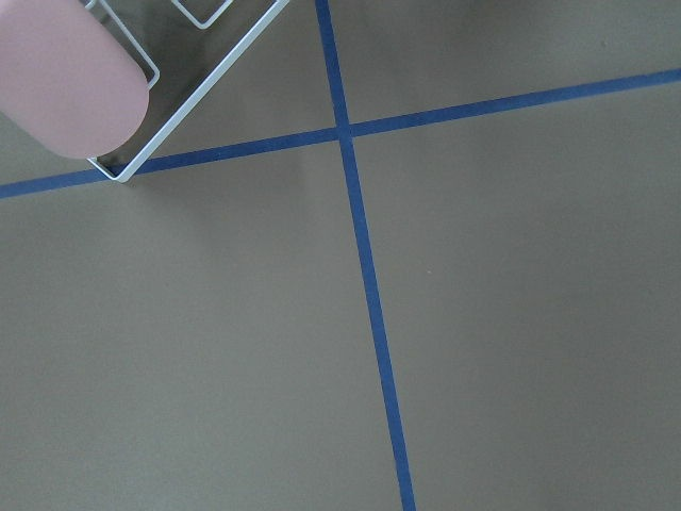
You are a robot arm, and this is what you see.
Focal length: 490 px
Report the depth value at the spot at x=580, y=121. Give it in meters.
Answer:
0.376
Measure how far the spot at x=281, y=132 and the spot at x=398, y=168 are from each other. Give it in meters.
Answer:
0.093
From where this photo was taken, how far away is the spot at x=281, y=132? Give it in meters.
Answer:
0.376
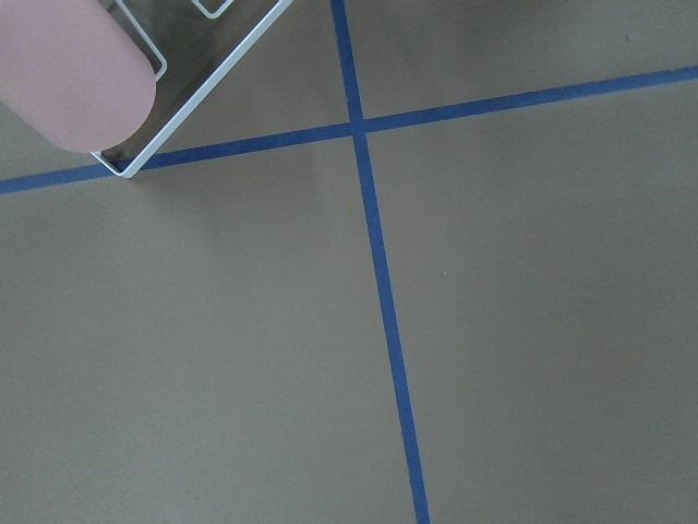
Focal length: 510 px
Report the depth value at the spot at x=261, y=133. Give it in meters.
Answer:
0.371
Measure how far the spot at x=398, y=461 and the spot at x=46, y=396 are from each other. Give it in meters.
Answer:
0.264
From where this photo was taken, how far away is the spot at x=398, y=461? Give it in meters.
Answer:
0.375
